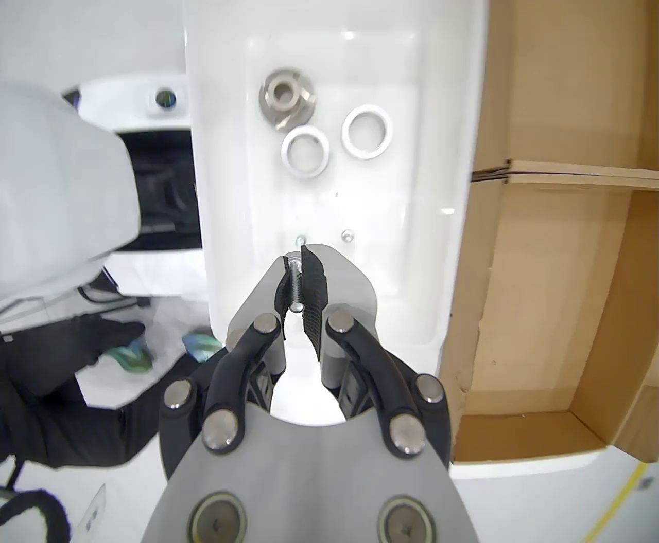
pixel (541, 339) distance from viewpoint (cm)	29.5
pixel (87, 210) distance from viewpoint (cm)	25.7
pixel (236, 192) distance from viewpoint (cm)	27.4
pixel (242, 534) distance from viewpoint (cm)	4.3
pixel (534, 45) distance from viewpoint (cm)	21.0
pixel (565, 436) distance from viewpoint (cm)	28.1
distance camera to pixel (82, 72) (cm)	85.7
